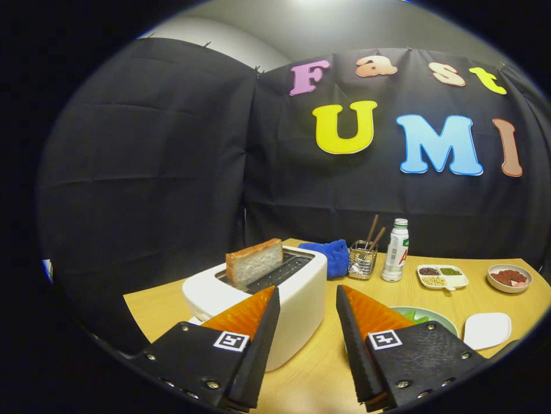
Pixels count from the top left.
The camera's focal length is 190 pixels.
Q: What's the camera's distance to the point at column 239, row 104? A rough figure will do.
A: 101cm from the camera.
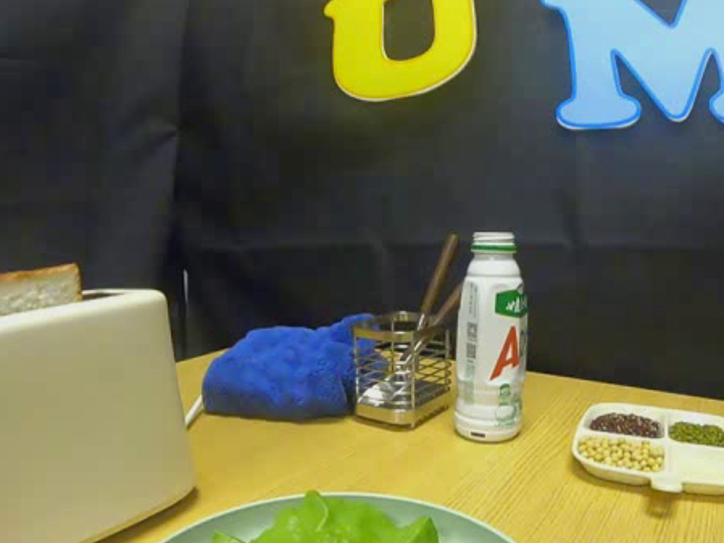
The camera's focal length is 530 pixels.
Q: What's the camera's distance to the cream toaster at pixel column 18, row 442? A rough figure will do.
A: 23cm from the camera.
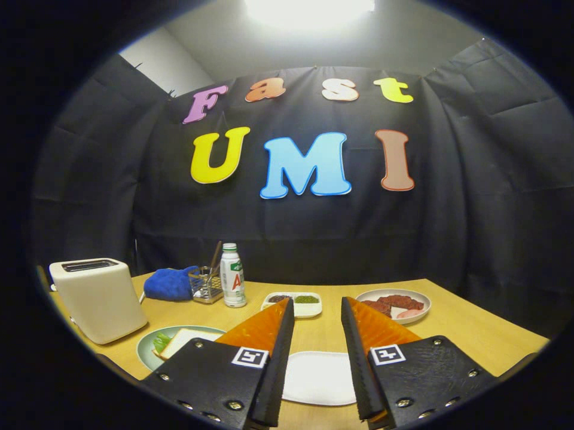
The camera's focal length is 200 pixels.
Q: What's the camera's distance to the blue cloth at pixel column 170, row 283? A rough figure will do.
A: 47cm from the camera.
